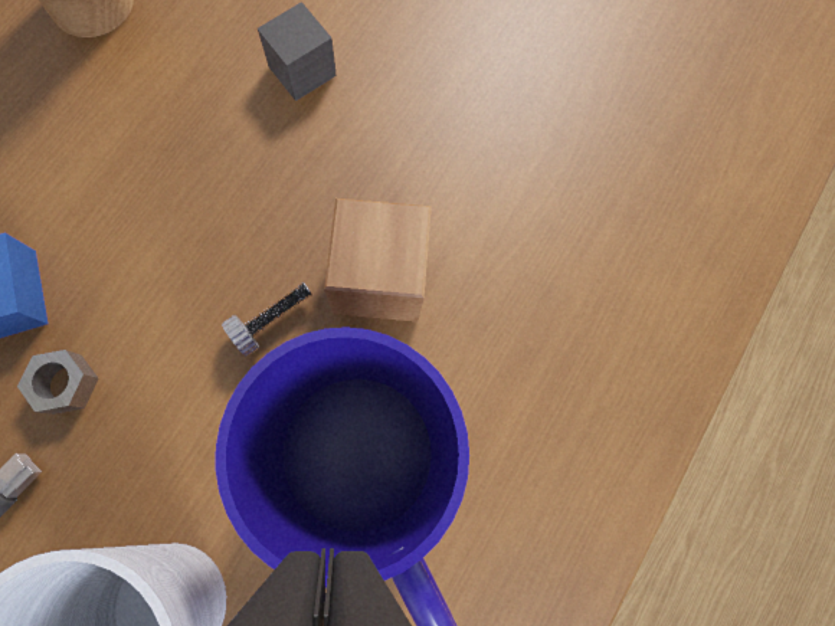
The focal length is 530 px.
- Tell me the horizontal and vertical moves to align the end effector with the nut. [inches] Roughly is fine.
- Left by 5 inches; up by 1 inch.
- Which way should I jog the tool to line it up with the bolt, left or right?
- Left.
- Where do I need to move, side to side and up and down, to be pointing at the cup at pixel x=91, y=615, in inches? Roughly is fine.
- Left by 4 inches; down by 3 inches.
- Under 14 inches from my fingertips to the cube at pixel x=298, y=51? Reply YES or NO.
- YES.
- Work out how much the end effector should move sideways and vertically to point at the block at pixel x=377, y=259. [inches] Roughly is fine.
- Right by 1 inch; up by 3 inches.
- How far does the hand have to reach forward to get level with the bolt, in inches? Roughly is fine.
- Roughly 6 inches.
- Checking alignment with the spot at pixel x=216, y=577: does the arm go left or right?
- Left.
